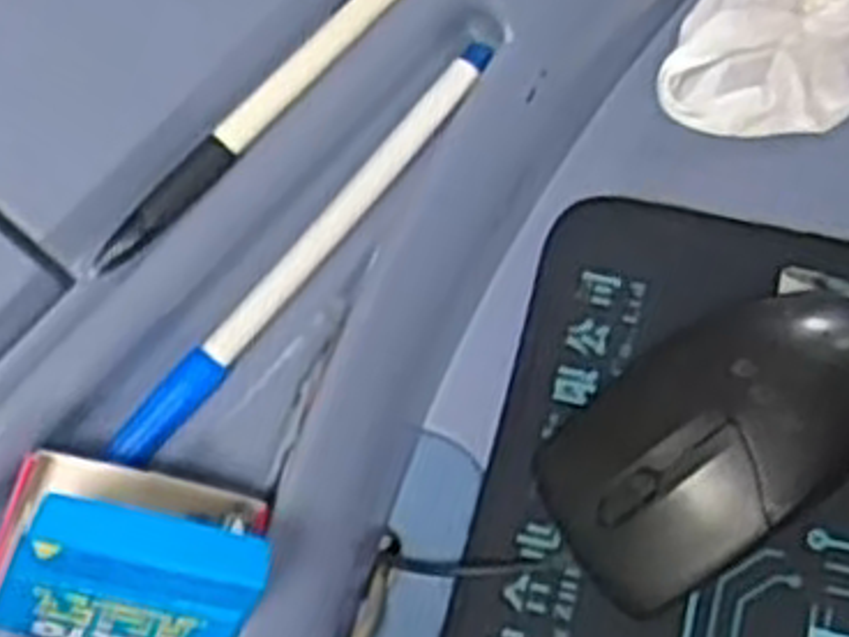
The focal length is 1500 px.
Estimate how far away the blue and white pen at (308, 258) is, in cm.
40.2
